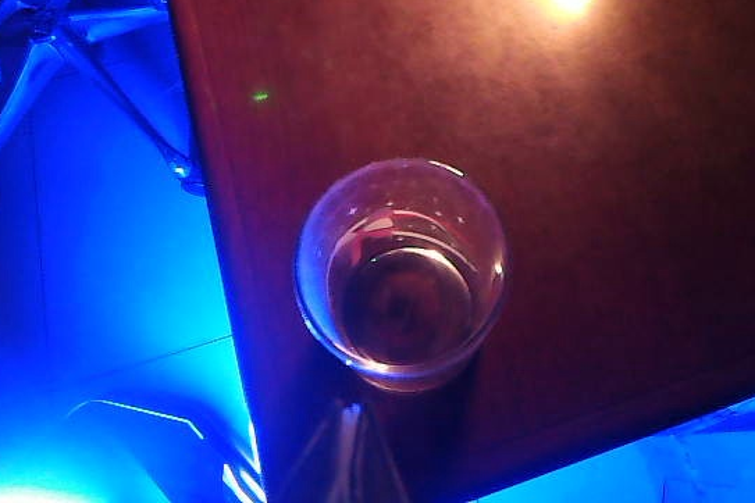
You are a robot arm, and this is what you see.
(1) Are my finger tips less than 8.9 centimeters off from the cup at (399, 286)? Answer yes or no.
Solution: no
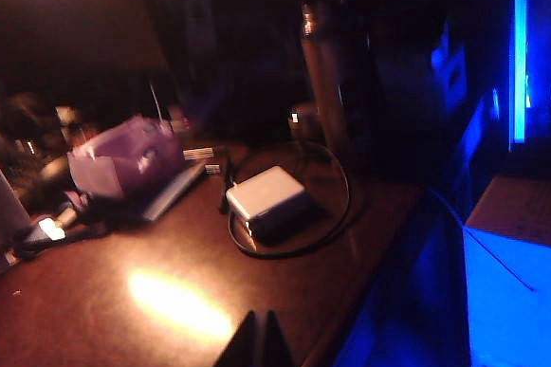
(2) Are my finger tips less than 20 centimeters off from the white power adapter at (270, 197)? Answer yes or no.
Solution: no
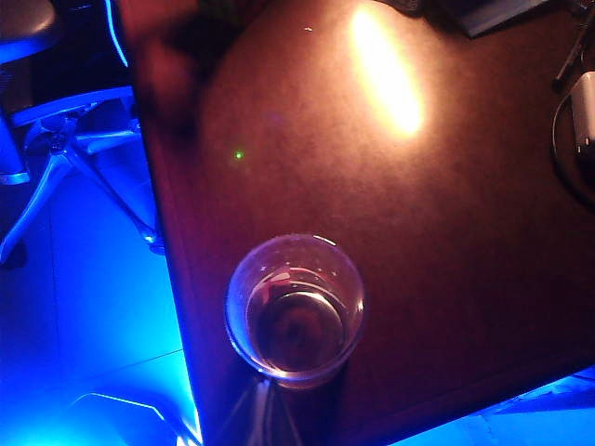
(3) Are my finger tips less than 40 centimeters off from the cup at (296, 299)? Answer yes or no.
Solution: yes
